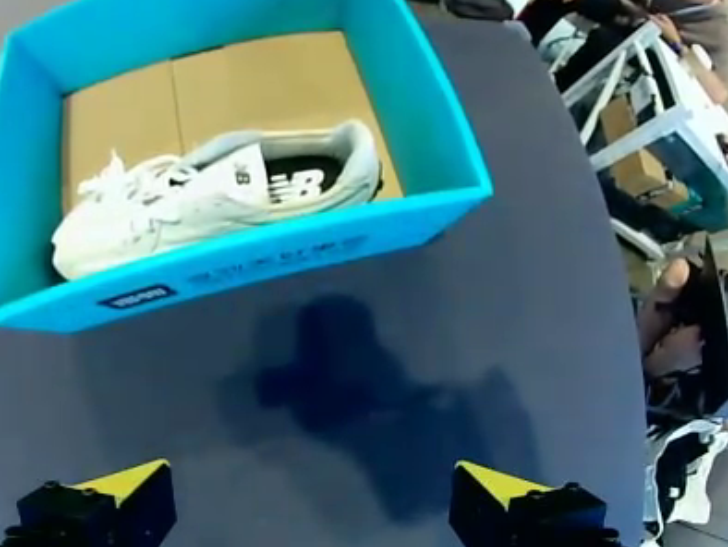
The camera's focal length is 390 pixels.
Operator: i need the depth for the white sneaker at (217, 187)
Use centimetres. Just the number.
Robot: 25.3
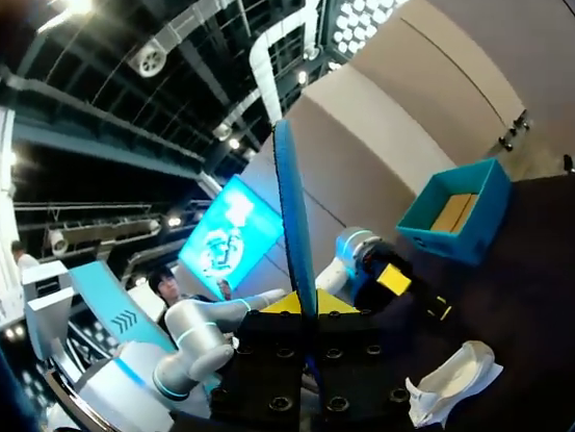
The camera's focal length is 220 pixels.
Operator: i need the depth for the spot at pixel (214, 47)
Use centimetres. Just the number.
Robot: 412.4
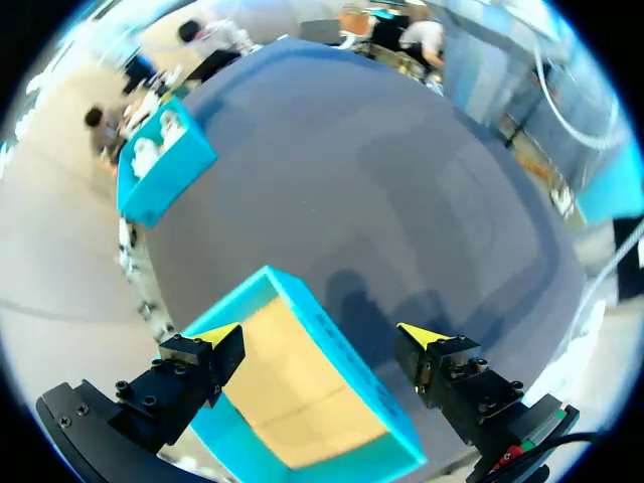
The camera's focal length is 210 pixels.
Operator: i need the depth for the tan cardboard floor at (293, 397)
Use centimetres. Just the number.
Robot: 32.8
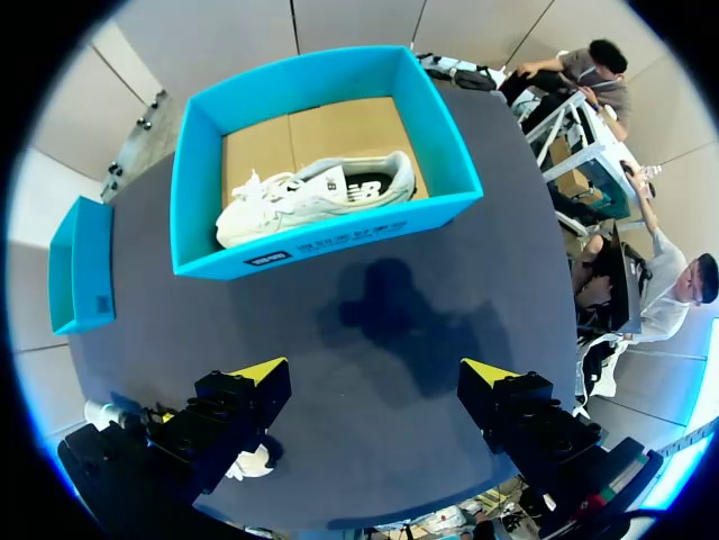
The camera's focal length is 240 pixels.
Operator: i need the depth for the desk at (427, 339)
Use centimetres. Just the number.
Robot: 36.7
